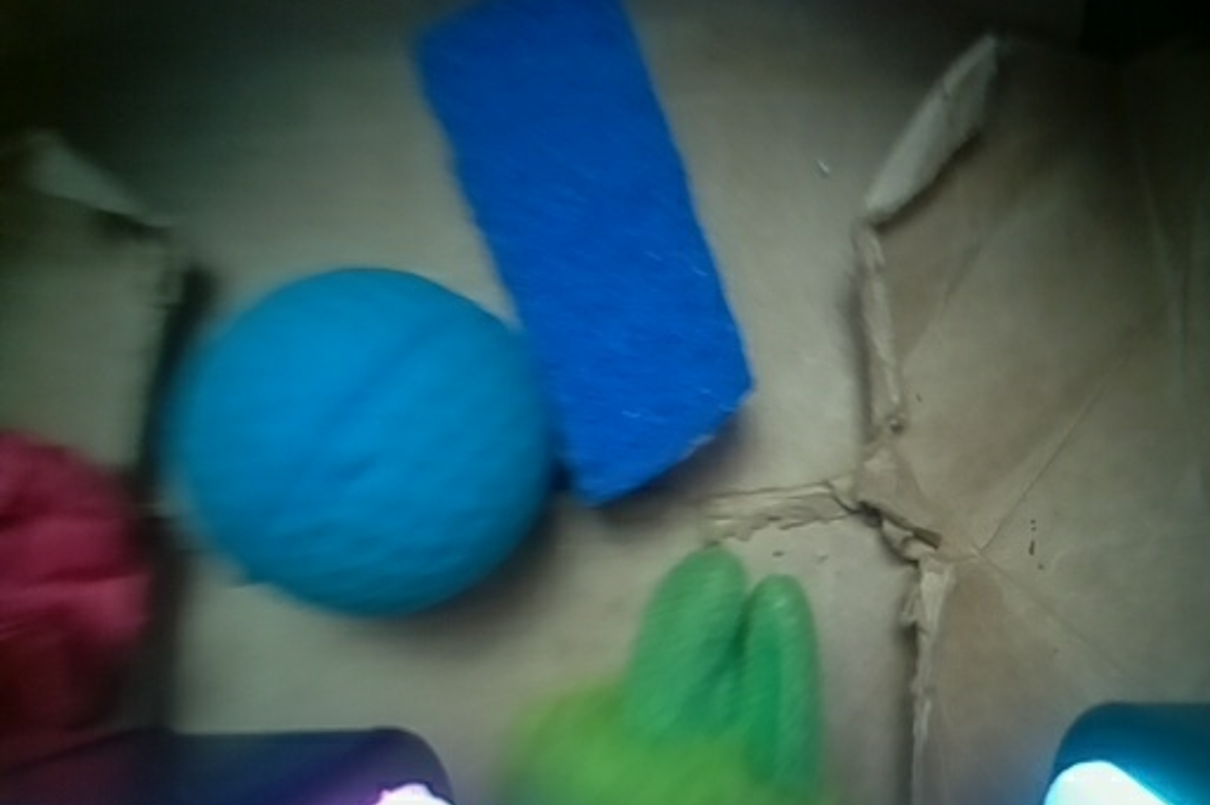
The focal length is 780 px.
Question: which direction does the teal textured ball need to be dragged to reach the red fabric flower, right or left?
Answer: Left.

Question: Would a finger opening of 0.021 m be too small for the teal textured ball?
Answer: Yes.

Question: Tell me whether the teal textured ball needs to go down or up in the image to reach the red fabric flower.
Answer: Down.

